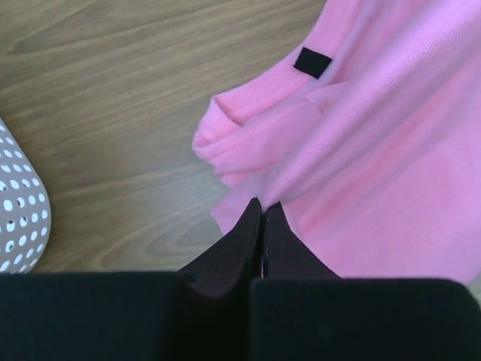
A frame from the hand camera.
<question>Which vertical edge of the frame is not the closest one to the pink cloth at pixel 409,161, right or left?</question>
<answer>left</answer>
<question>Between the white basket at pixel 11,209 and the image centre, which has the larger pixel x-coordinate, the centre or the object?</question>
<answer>the centre</answer>
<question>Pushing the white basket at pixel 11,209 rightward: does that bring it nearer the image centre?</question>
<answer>yes</answer>
